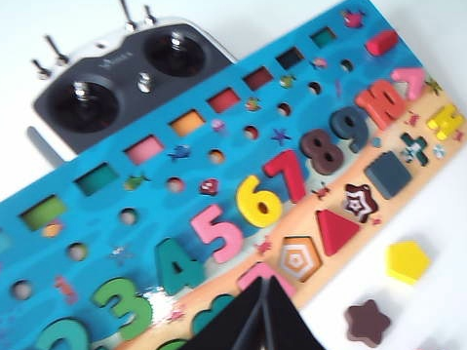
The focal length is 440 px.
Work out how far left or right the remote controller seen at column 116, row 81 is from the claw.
Roughly 13.7 centimetres left.
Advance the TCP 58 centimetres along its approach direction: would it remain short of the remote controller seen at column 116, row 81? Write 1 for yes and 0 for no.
0
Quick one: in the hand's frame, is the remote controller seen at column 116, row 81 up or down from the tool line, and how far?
The gripper should go 2.4 centimetres up.
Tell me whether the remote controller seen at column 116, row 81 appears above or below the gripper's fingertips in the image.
In the image, the remote controller seen at column 116, row 81 is above the gripper's fingertips.
